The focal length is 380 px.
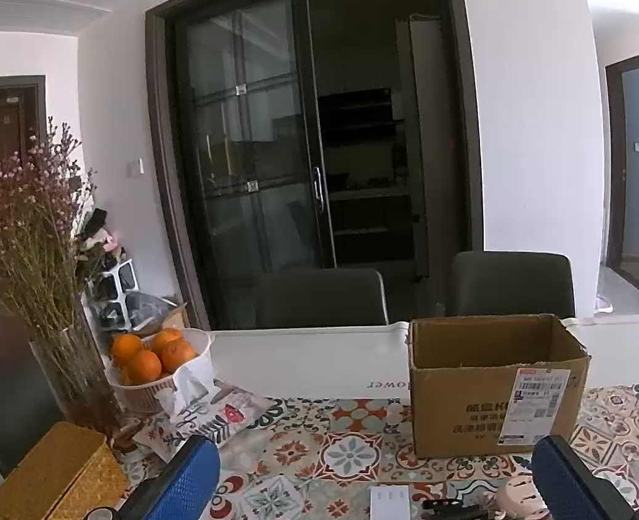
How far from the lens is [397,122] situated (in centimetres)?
338.0

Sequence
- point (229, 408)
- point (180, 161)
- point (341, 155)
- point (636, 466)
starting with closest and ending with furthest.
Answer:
point (636, 466) < point (229, 408) < point (180, 161) < point (341, 155)

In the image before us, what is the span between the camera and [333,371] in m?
0.742

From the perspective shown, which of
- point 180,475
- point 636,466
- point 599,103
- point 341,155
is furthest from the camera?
point 341,155

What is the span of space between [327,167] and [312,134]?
194.1 centimetres

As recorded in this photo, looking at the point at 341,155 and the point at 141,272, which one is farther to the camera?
the point at 341,155

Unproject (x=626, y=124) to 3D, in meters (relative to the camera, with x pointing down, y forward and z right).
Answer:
(-1.556, 2.691, 2.921)

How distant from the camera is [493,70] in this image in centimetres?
137.7

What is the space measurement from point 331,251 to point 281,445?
1.400m

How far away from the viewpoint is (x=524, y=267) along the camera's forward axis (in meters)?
0.969

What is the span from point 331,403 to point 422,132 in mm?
1497

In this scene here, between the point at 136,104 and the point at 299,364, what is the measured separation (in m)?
1.808

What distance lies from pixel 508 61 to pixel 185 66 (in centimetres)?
159.4

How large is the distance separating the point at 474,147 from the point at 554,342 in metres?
1.212

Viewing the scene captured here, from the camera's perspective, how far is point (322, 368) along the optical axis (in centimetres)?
76.1

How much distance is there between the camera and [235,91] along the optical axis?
179.3cm

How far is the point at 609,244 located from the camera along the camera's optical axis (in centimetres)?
313.1

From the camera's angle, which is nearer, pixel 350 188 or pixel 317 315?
pixel 317 315

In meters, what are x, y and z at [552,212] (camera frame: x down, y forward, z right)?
(-0.256, 1.472, 1.028)

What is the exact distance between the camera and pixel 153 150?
6.115ft

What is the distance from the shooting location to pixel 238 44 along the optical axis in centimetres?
171.4

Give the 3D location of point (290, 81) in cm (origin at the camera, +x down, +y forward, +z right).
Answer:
(-88.0, 172.1, -16.5)

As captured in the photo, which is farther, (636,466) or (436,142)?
(436,142)
